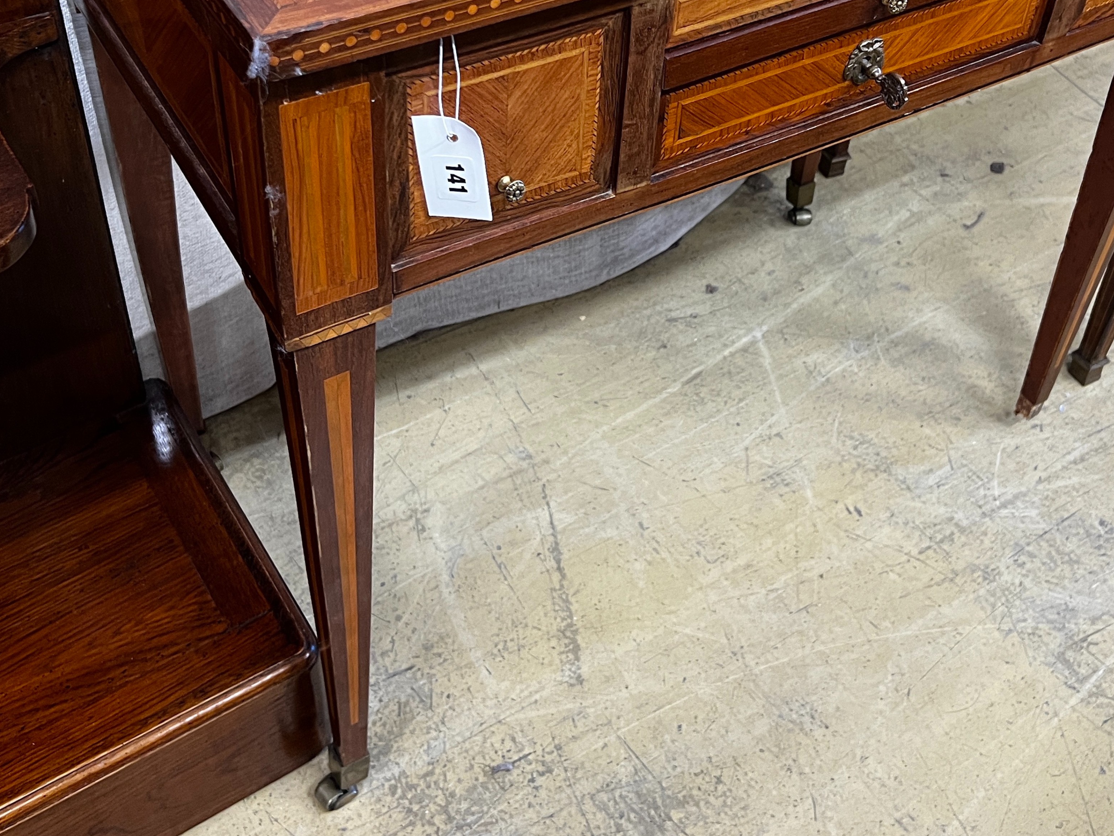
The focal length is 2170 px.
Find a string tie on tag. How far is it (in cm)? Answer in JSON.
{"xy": [455, 84], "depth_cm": 129.4}
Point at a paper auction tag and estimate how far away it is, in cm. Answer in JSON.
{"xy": [452, 169], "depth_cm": 133.0}
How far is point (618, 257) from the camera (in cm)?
216.2
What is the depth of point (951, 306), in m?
2.19
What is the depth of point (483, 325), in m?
2.12
